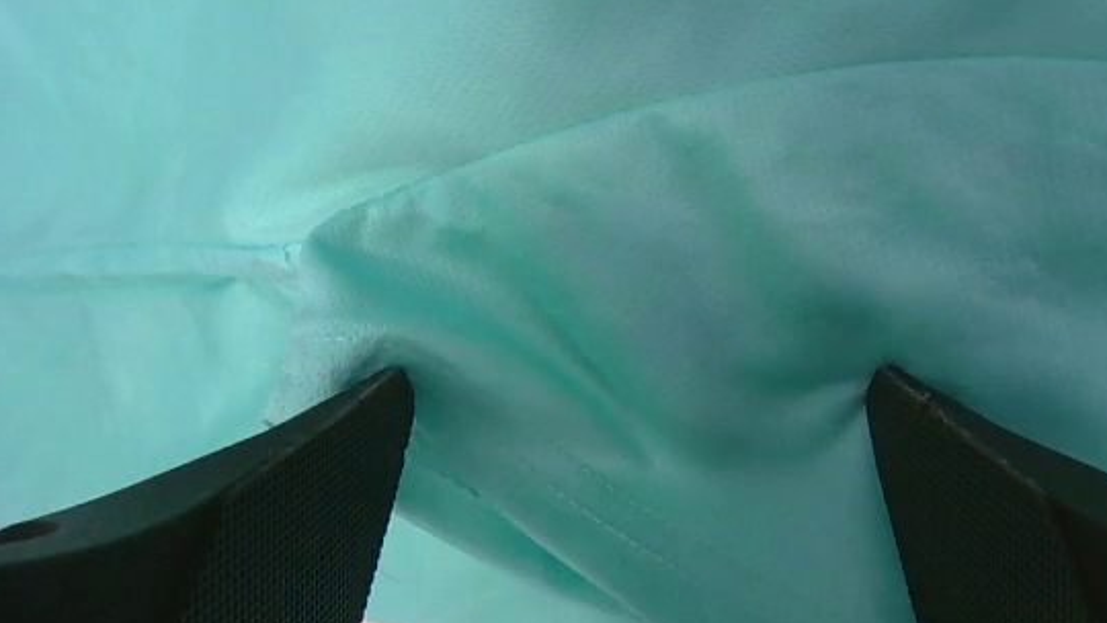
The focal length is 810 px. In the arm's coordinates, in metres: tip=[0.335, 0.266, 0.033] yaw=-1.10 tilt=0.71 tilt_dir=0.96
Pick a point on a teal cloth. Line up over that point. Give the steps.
Teal cloth: at (634, 111)
Going straight down, the gripper lands at: (649, 377)
Offset right in the image ≈ -0.005 m
Offset up in the image ≈ 0.050 m
Image right, in the arm's axes = (cos(yaw), sin(yaw)) = (cos(-1.10), sin(-1.10)) = (0.454, -0.891)
Image up, in the arm's axes = (-sin(yaw), cos(yaw)) = (0.891, 0.454)
Move = offset right * image right + offset up * image up = -0.005 * (0.454, -0.891) + 0.050 * (0.891, 0.454) = (0.042, 0.027) m
Goal = tip + move = (0.335, 0.266) + (0.042, 0.027) = (0.377, 0.293) m
Length of the move = sqrt(0.042^2 + 0.027^2) = 0.050 m
Lined up before the move (within 0.02 m)? 0.050 >= 0.02, so no
